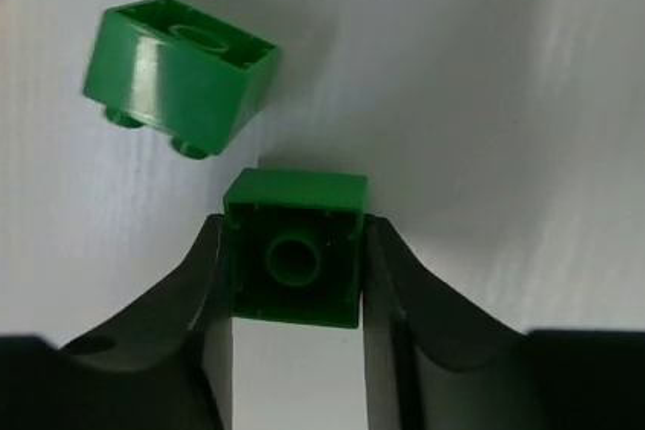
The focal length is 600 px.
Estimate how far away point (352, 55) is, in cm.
14.1
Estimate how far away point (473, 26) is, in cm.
13.5
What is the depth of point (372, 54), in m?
0.140
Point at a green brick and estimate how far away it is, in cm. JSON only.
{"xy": [293, 227], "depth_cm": 13.4}
